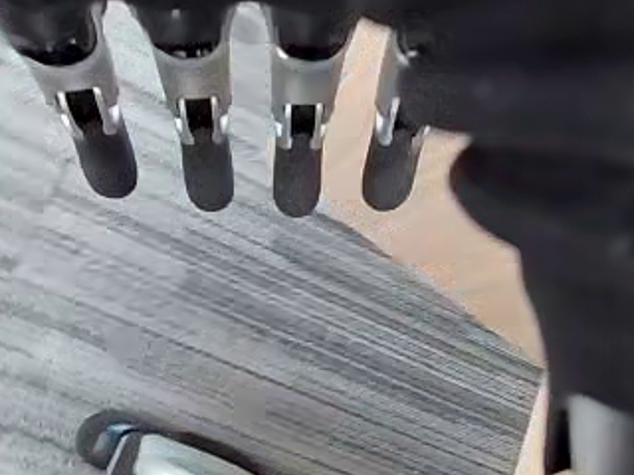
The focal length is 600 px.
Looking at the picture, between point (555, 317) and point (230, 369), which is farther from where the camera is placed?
point (230, 369)

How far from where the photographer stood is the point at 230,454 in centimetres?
58.5

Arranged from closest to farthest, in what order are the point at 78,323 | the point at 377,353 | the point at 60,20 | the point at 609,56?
the point at 609,56 < the point at 60,20 < the point at 78,323 < the point at 377,353

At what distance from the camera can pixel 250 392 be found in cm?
60.5

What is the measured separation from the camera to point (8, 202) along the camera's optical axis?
57.2 centimetres

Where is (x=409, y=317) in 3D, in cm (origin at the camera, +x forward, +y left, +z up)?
(67.9, -10.4, -9.2)

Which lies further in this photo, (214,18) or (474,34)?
(214,18)

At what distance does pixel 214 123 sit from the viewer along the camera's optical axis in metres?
0.162

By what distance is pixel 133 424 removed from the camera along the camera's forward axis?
0.560 meters

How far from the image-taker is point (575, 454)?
0.207 feet

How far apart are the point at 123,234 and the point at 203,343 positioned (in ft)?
0.443

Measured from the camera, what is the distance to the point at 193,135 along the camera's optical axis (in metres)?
0.166

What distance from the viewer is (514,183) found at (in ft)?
0.176

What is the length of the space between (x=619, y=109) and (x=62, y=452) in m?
0.594

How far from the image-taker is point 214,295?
0.615 m

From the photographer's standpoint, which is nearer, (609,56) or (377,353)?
(609,56)

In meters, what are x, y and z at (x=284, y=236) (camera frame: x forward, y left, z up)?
(0.653, 0.035, 0.000)

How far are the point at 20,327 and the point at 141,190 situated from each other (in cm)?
17.8

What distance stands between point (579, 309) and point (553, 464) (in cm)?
2.6

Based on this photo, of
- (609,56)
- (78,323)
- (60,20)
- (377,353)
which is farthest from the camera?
(377,353)

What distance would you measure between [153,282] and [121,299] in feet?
0.118

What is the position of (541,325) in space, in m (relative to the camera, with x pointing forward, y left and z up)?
(0.059, -0.022, -0.009)
